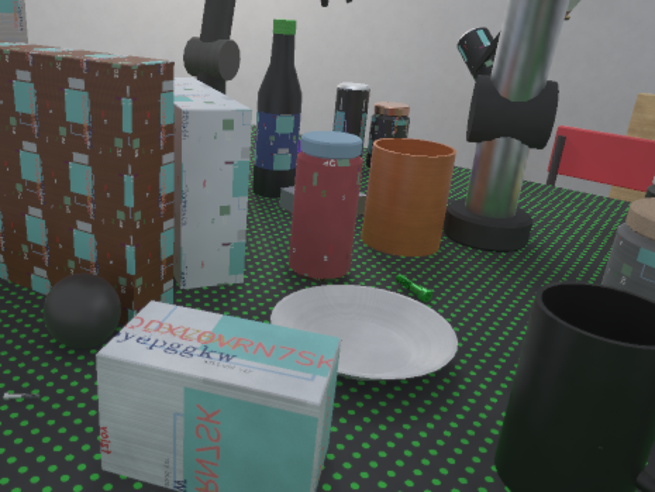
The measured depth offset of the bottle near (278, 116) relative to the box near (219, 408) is nineteen inches.
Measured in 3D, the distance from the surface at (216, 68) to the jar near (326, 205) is nineteen inches.
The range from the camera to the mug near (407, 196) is twenty-six inches.
